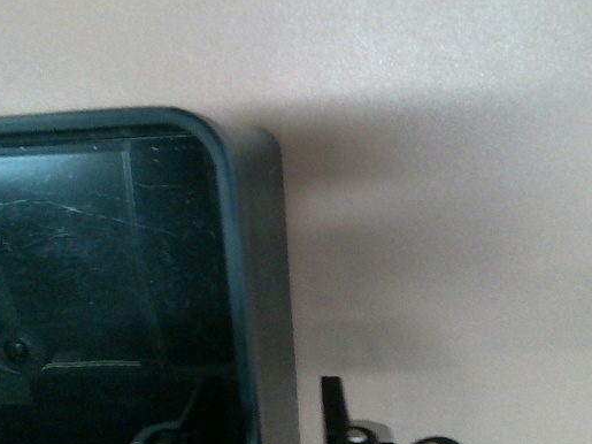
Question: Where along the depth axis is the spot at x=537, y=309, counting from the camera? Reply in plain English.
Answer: Relative to the camera, the spot at x=537, y=309 sits at a depth of 19.0 centimeters.

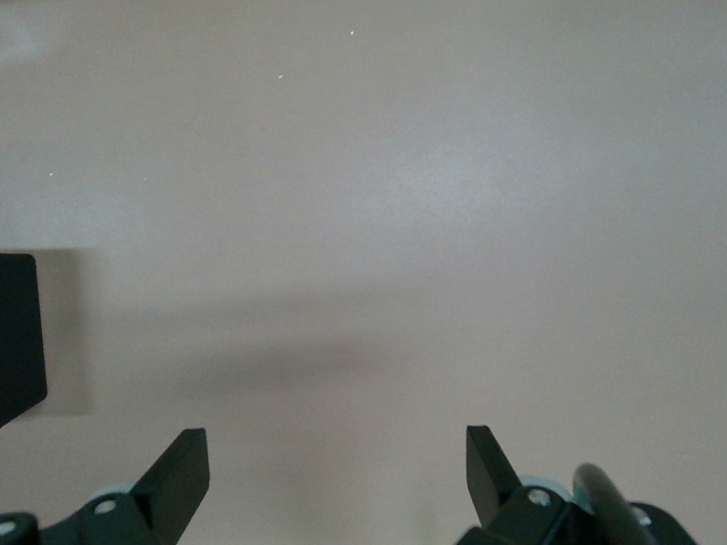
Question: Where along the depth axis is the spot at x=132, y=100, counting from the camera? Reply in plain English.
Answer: Relative to the camera, the spot at x=132, y=100 sits at a depth of 61.2 centimeters.

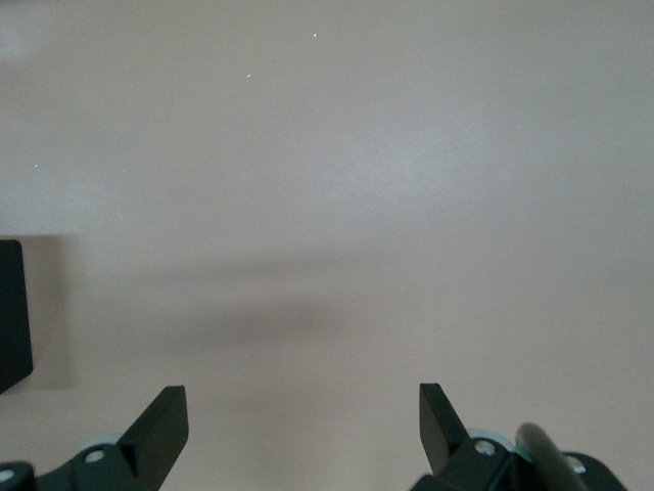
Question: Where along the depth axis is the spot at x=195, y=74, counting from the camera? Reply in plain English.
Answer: Relative to the camera, the spot at x=195, y=74 sits at a depth of 58.6 centimeters.

